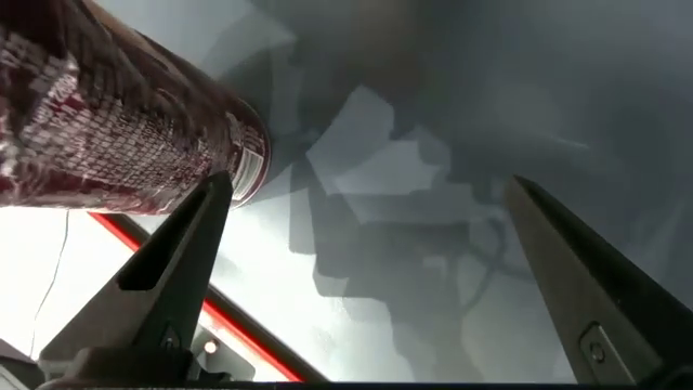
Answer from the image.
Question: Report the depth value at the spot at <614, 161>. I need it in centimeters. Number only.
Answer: 20.0

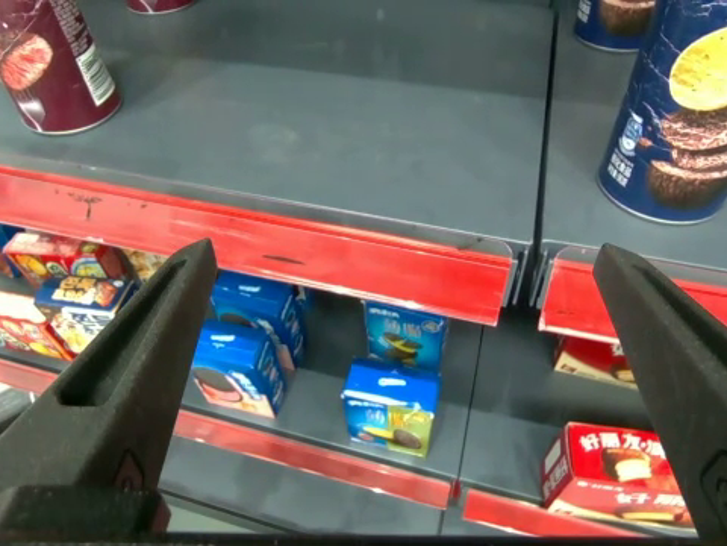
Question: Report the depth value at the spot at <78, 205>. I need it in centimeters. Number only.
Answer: 32.0

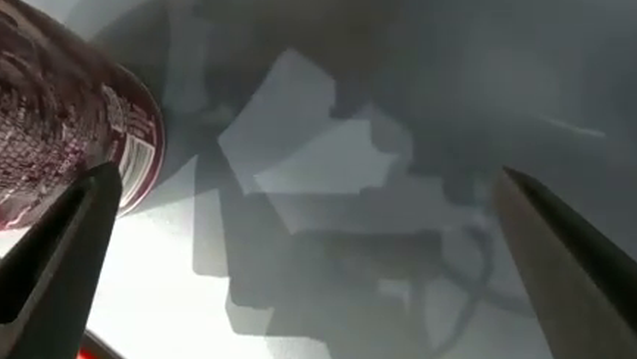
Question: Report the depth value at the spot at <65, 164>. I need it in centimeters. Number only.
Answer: 12.3

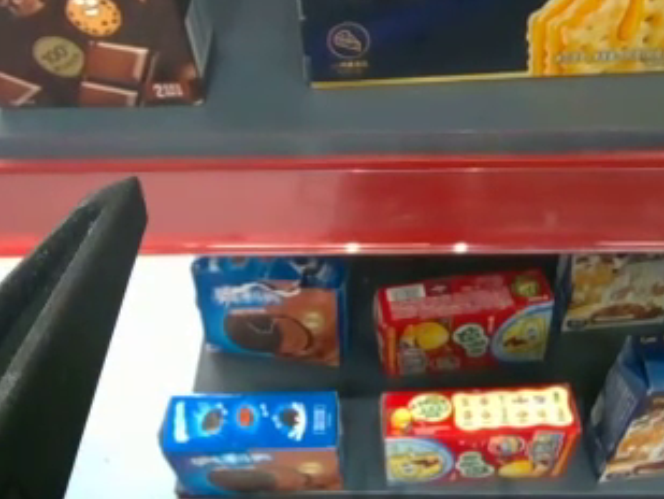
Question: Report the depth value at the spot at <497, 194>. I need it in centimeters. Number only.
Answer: 25.6

